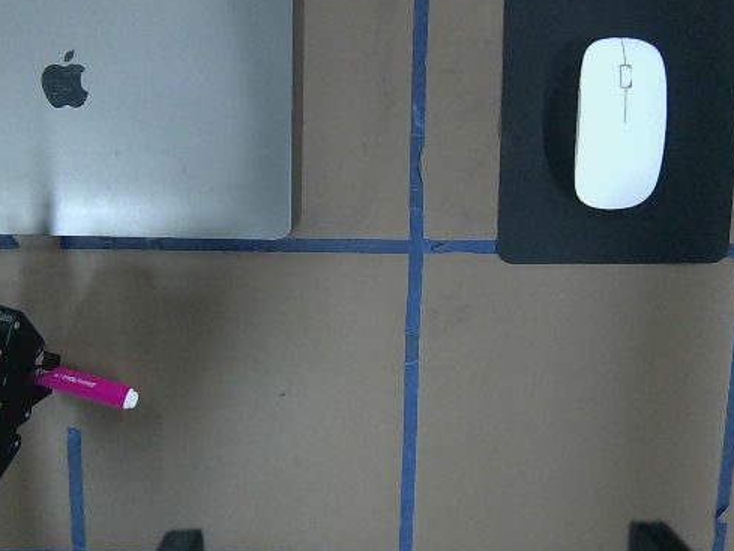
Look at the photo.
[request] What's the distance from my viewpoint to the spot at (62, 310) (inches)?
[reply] 19.6 in from the camera.
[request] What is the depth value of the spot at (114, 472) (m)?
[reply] Its depth is about 0.514 m.
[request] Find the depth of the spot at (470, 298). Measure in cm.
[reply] About 50.1 cm from the camera.
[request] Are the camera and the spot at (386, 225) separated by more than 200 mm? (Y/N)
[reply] Y
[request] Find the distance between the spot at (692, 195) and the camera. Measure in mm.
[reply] Approximately 495 mm.
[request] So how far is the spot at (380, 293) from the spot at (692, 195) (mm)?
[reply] 230 mm or so.
